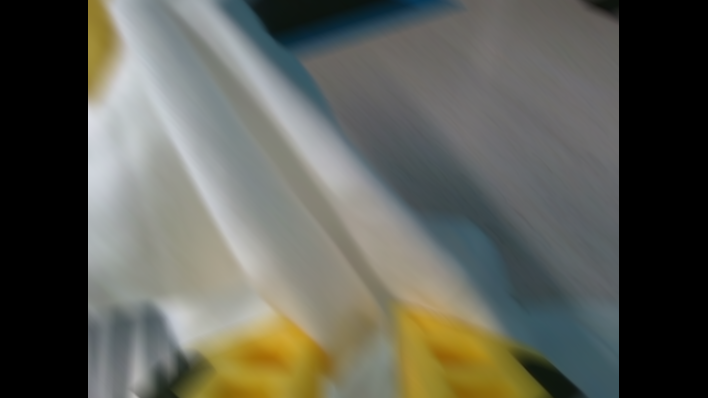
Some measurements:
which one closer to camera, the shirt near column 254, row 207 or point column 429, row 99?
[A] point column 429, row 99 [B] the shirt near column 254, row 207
B
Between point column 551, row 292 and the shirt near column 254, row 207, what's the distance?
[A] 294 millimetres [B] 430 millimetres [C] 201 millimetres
A
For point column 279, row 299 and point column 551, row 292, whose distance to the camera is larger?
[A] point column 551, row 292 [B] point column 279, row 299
A
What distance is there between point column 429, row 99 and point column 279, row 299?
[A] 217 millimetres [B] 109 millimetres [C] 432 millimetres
C
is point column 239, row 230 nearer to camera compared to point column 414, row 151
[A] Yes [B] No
A
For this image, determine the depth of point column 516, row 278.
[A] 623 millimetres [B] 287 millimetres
B
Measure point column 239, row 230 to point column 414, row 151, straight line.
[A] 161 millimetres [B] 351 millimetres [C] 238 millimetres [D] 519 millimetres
B
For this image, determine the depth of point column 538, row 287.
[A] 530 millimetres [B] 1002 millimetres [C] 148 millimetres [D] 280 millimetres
D
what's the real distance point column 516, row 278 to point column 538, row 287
19 millimetres
